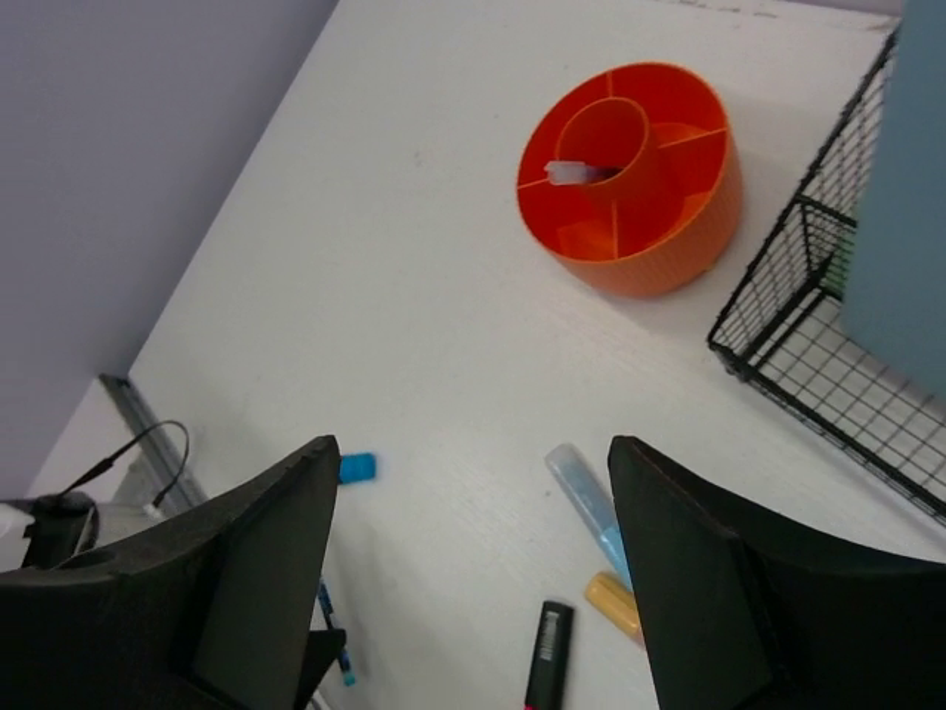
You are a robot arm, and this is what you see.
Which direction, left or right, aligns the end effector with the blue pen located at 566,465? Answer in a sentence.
Relative to the gripper, the blue pen located at 566,465 is on the right.
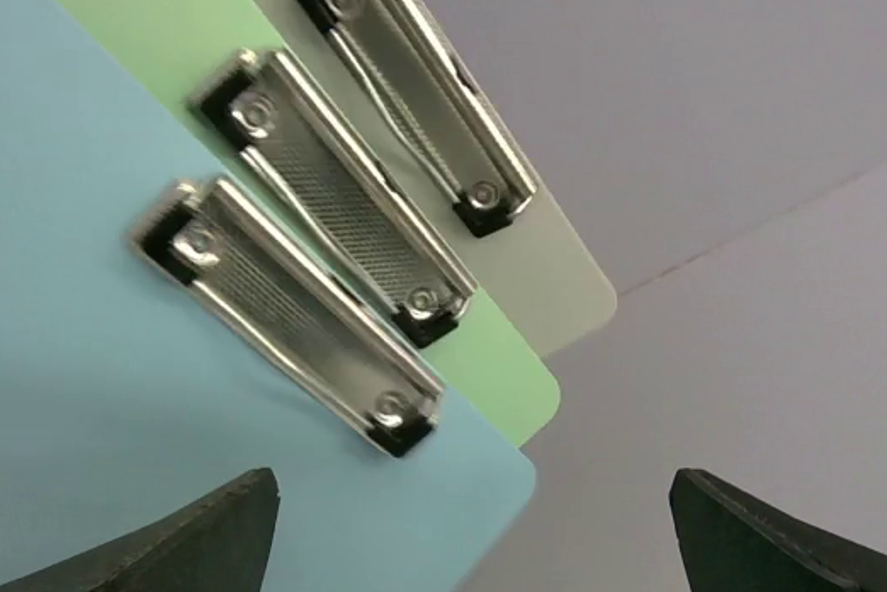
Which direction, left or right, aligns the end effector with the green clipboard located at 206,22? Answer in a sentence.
Relative to the gripper, the green clipboard located at 206,22 is on the left.
